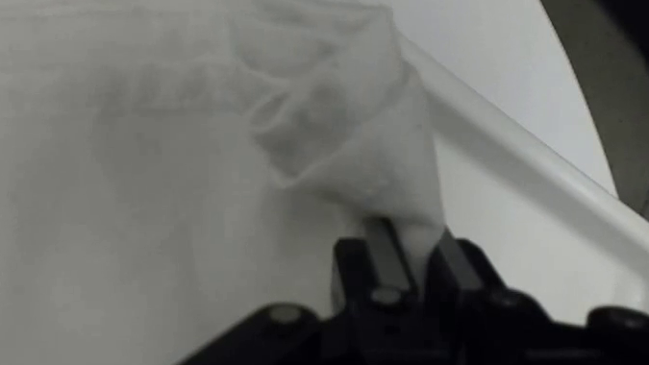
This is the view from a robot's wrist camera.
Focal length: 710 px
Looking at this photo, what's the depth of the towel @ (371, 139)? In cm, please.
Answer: 17.2 centimetres
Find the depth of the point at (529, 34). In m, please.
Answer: 0.354 metres
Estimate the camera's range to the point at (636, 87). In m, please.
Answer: 1.530 metres
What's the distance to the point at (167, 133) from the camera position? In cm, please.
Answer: 24.8 centimetres
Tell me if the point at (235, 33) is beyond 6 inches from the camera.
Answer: Yes
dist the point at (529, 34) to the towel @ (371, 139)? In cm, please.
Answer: 21.1 centimetres
